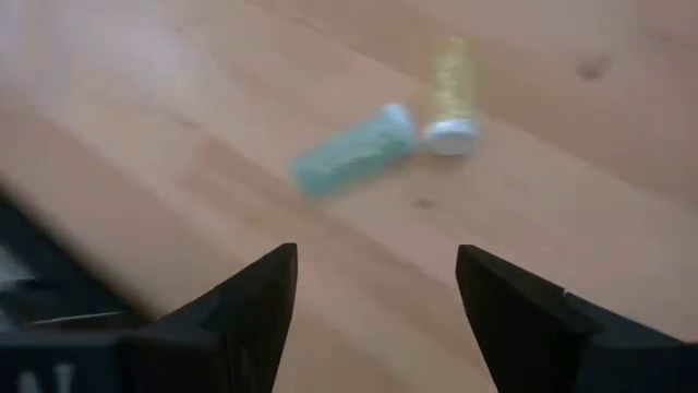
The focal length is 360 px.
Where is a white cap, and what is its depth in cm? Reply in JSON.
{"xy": [449, 134], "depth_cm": 17.6}
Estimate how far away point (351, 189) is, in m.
0.197
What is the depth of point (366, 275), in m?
0.183
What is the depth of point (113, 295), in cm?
19.5
